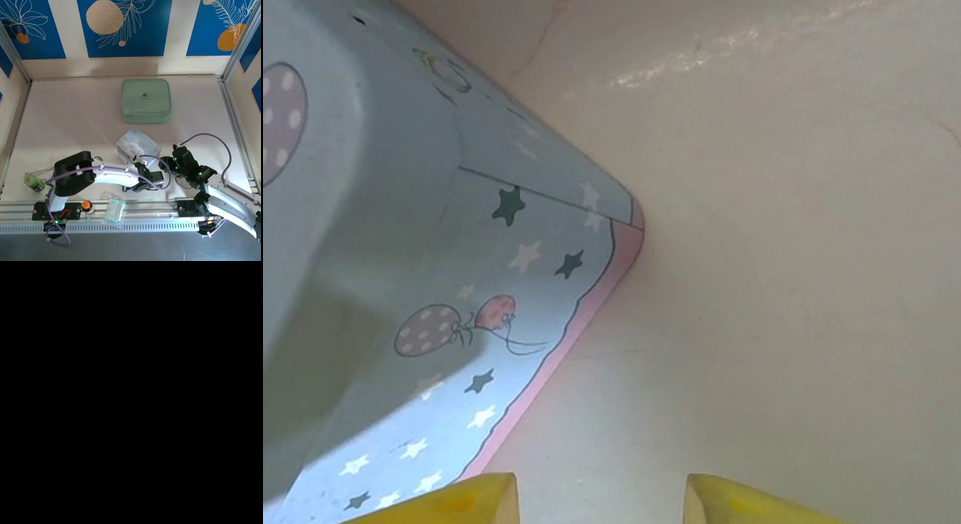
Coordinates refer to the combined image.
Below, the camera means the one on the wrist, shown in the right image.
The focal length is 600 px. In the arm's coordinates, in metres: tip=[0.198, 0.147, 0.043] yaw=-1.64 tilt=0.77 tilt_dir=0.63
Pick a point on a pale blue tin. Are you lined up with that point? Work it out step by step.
Pale blue tin: pixel (309, 261)
Going straight down, the gripper lands at: (689, 467)
Offset right in the image ≈ -0.017 m
Offset up in the image ≈ 0.035 m
Image right, in the arm's axes = (cos(yaw), sin(yaw)) = (cos(-1.64), sin(-1.64)) = (-0.069, -0.998)
Image up, in the arm's axes = (-sin(yaw), cos(yaw)) = (0.998, -0.069)
Move = offset right × image right + offset up × image up = -0.017 × (-0.069, -0.998) + 0.035 × (0.998, -0.069) = (0.036, 0.015) m
Goal = tip + move = (0.198, 0.147) + (0.036, 0.015) = (0.234, 0.162) m
Length of the move = √(0.036² + 0.015²) = 0.039 m
Lined up (within 0.02 m)? 0.039 ≥ 0.02, so no
